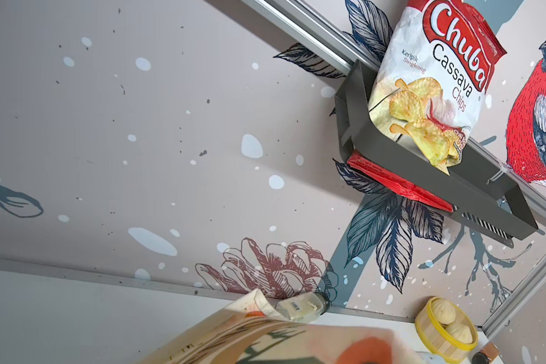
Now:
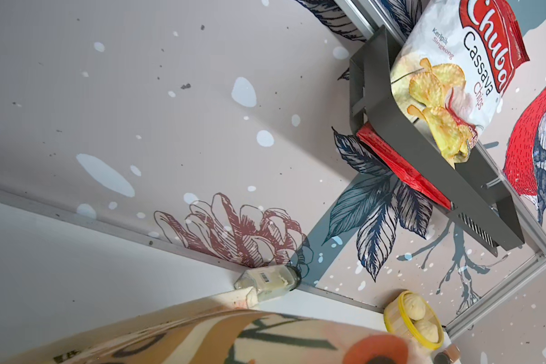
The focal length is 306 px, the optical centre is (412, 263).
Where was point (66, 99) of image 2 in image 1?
[114, 186]
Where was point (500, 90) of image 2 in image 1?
[481, 88]
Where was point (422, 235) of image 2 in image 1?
[439, 241]
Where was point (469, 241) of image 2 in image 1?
[485, 238]
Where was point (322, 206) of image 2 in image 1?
[337, 231]
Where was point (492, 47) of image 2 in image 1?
[463, 52]
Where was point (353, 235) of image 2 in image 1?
[372, 253]
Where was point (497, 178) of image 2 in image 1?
[500, 171]
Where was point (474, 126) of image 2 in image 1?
[460, 129]
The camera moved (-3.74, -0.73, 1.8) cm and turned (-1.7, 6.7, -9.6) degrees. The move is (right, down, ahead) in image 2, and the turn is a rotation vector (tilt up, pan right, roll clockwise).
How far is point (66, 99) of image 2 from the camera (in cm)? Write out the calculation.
Same point in image 1: (114, 186)
Lens distortion: small, but non-square pixels can throw off triangulation
Estimated depth ≈ 33.6 cm
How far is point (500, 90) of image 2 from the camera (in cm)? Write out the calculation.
Same point in image 1: (481, 88)
Lens distortion: small, but non-square pixels can throw off triangulation
Estimated depth ≈ 43.6 cm
